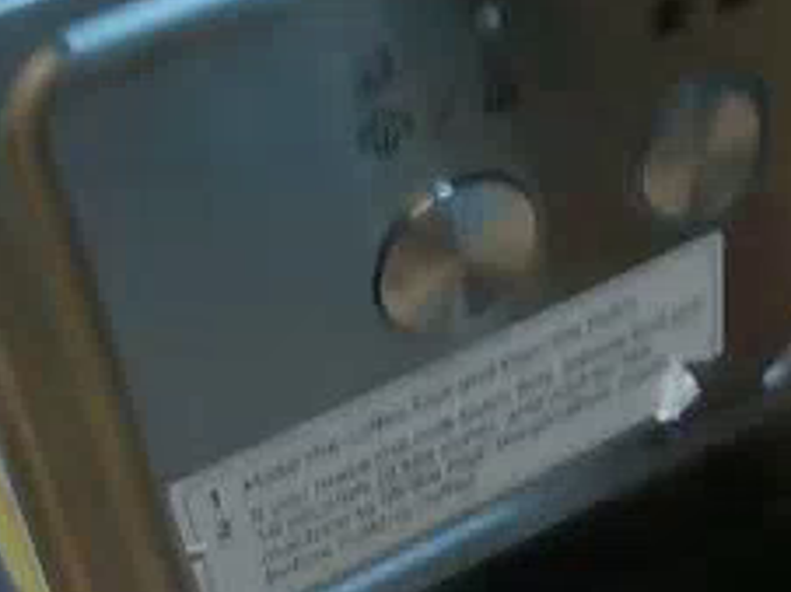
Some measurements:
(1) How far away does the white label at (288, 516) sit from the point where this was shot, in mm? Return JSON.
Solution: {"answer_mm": 228}
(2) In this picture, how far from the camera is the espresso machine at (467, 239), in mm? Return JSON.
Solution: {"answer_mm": 215}
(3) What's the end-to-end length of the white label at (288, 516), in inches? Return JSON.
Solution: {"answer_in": 2.6}
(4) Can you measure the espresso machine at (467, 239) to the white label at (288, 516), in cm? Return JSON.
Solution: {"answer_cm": 3.7}
